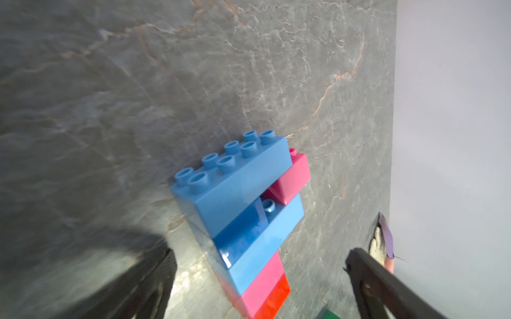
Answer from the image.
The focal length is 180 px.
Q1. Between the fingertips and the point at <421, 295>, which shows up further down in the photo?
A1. In the photo, the point at <421, 295> appears further down.

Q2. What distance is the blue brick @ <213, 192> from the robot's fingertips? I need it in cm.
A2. It measures 4.4 centimeters.

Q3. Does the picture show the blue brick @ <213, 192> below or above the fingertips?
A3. In the picture, the blue brick @ <213, 192> is above the fingertips.

